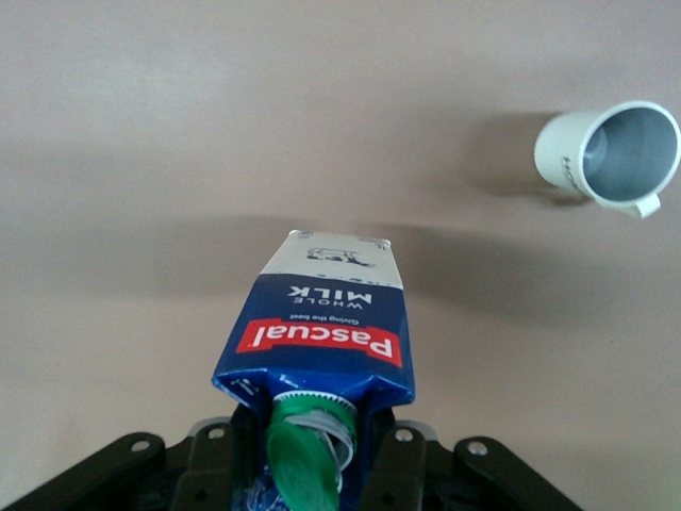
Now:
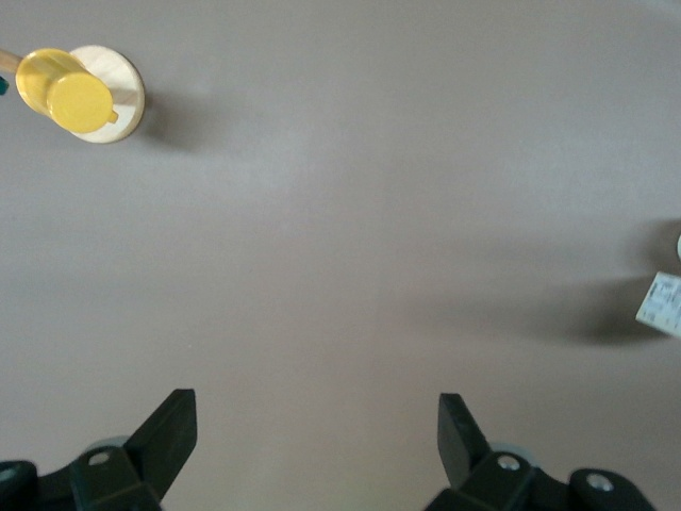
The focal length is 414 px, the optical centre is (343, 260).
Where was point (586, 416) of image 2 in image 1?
[422, 358]
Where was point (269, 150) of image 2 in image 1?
out of view
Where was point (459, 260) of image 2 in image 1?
[253, 159]
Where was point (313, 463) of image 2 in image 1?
[102, 411]
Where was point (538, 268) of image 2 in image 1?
[359, 172]
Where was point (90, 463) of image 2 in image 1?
on the gripper
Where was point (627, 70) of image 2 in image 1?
out of view
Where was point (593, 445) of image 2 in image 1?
[429, 390]
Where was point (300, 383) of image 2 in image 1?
[71, 319]
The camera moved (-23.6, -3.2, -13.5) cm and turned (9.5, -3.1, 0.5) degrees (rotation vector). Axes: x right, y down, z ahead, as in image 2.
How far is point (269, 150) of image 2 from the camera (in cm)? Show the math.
Match in image 1: out of view, so can't triangulate
Depth ≈ 58.3 cm
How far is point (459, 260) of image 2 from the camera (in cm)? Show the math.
Match in image 1: (253, 159)
Lens distortion: small
Without the rotation = (253, 159) rotated by (-9.5, 3.1, -0.5) degrees = (278, 231)
Disparity in x = 278 - 459 = -181 px
Pixels from centre = 278 - 343 = -65 px
Depth = (focal length × move right - pixels from centre × move ahead) / disparity = (414 × (-23.6) - (-65) × (-13.5)) / (-181) = (-9770.4 - 877.5) / (-181) = -10647.9 / (-181) = 58.8 cm
